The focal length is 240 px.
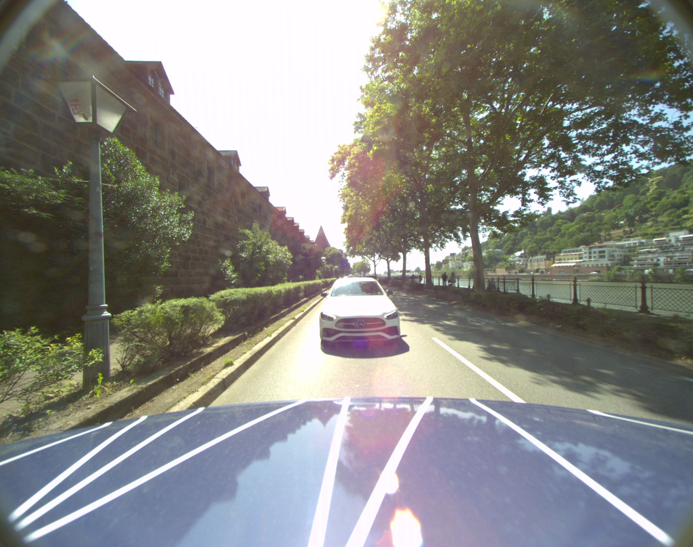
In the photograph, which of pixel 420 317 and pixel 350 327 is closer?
pixel 350 327

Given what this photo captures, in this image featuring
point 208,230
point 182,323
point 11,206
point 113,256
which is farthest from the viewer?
point 208,230

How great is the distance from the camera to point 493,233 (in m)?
24.7

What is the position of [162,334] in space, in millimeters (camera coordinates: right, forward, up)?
(-3000, 3950, -943)

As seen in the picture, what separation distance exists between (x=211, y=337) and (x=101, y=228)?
4246mm

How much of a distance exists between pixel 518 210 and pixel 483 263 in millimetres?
10413

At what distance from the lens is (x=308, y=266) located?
36105mm

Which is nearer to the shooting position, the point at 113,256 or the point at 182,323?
the point at 182,323

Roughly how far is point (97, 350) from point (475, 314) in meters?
11.3

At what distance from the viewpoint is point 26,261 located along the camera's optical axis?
4.76 metres

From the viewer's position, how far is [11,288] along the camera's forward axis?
4.48 meters

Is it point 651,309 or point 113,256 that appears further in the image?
point 651,309

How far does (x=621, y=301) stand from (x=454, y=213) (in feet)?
60.9

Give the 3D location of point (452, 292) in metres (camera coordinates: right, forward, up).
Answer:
(6.08, 14.18, -0.97)

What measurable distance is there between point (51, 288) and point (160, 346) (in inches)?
158

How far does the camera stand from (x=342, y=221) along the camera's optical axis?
3660cm

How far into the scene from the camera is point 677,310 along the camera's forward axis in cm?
747

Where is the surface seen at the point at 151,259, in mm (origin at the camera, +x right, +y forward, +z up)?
(-6054, 7492, 510)

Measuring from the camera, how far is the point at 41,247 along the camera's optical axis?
4.84 metres

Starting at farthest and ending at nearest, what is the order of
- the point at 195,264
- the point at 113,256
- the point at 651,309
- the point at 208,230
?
the point at 208,230, the point at 195,264, the point at 651,309, the point at 113,256

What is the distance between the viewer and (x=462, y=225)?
3178 centimetres

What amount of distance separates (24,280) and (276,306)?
5311mm

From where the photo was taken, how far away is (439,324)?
8062 millimetres
